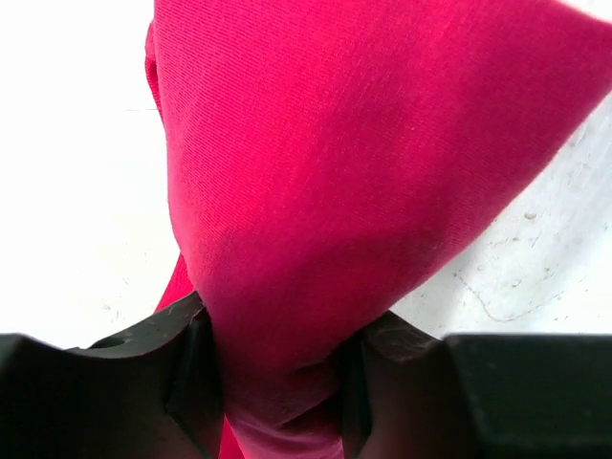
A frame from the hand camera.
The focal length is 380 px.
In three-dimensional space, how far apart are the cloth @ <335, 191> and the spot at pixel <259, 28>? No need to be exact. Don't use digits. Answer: three centimetres
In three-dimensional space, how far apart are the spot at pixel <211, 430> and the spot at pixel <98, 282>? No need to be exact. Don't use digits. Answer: ten centimetres
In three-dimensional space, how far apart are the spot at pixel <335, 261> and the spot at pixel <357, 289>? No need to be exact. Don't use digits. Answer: one centimetre
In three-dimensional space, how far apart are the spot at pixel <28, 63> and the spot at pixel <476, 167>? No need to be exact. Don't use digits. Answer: fifteen centimetres
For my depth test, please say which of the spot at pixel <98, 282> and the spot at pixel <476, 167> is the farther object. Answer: the spot at pixel <98, 282>
